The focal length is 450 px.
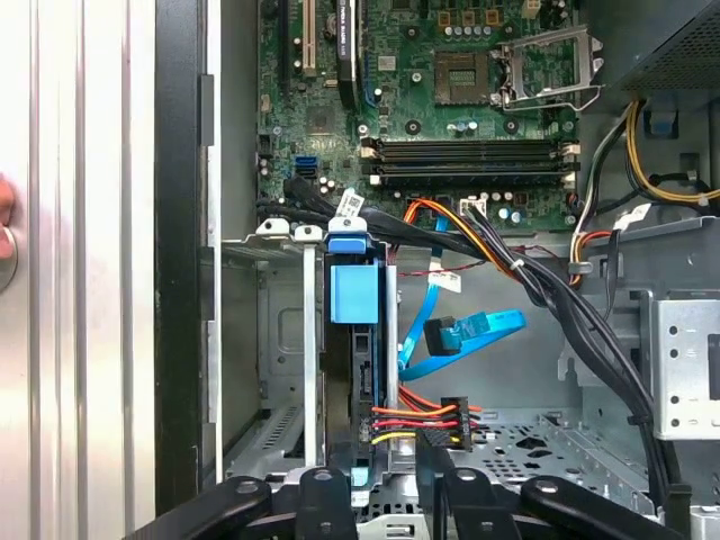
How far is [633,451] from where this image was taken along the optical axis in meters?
0.274

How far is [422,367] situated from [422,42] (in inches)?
9.89

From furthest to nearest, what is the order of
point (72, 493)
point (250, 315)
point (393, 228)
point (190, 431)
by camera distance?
1. point (72, 493)
2. point (250, 315)
3. point (393, 228)
4. point (190, 431)

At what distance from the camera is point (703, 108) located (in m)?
0.344

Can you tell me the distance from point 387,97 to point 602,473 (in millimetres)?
289

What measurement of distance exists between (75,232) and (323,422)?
29.4 centimetres

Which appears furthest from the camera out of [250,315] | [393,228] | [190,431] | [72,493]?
[72,493]

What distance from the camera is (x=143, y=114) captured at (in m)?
0.371

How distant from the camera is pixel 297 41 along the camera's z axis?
33.6 centimetres

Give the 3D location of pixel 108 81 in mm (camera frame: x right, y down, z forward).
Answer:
(-210, -163, 372)

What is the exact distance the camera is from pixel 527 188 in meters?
0.337

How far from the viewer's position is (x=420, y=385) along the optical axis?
0.355 metres

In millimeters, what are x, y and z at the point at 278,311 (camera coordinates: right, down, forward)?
(-63, 29, 358)

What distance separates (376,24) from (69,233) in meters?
0.304

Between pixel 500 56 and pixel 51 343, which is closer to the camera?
pixel 500 56

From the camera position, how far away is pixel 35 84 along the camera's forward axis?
1.229 ft

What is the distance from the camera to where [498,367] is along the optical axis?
1.163 feet

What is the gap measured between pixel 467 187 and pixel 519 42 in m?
0.116

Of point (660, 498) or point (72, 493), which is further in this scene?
point (72, 493)

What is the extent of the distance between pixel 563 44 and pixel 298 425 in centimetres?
33.7

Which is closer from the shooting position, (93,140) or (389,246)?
(389,246)

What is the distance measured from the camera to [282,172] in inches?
13.58

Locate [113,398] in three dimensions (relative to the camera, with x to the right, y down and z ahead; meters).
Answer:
(-0.202, 0.102, 0.367)
